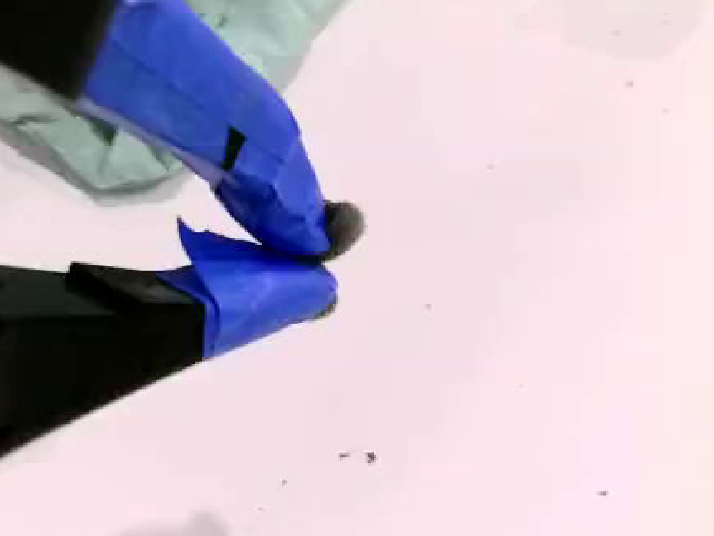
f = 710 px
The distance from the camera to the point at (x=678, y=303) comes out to 8.0 inches.
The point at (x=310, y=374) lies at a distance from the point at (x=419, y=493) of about 1.7 inches.
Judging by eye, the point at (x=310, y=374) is 7.5 inches from the camera.
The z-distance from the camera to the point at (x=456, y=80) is 9.8 inches.
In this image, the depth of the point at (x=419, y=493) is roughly 6.8 inches.
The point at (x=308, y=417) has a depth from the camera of 7.3 inches.
